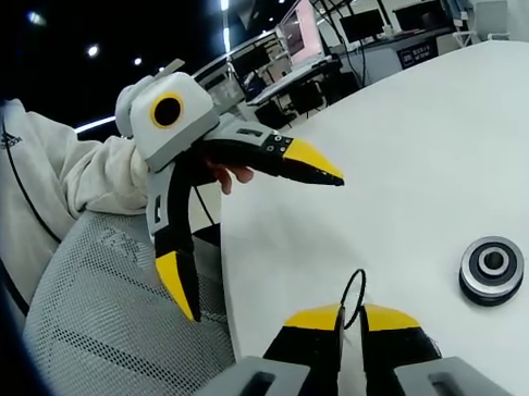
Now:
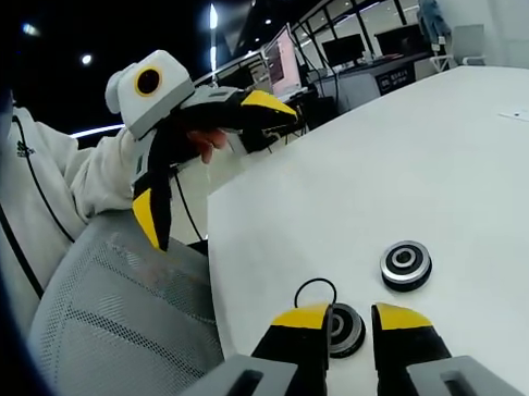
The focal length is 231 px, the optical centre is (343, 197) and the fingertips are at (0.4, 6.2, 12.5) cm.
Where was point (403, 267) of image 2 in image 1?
[492, 274]
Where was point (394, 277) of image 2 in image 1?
[482, 290]
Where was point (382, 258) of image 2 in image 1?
[464, 257]
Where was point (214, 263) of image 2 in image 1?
[226, 256]
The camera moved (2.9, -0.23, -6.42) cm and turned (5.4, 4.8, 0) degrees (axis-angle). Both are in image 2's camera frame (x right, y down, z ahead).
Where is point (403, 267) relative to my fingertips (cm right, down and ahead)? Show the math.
Same point in image 1: (492, 274)
Lens distortion: too large to triangulate
Depth by eye ≈ 17.3 cm
Right of the camera ≈ 4.7 cm
Down from the camera ≈ 5.5 cm
From the fingertips = (right, down, depth) - fingertips = (4.7, 5.5, 17.3) - (0.4, 6.2, 12.5) = (4.3, -0.7, 4.8) cm
Between the fingers? no
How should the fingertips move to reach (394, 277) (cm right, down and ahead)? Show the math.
Same point in image 1: (482, 290)
Lens distortion: too large to triangulate
Depth by eye ≈ 17.1 cm
Right of the camera ≈ 4.0 cm
Down from the camera ≈ 6.4 cm
From the fingertips = (right, down, depth) - fingertips = (4.0, 6.4, 17.1) - (0.4, 6.2, 12.5) = (3.6, 0.2, 4.6) cm
Between the fingers? no
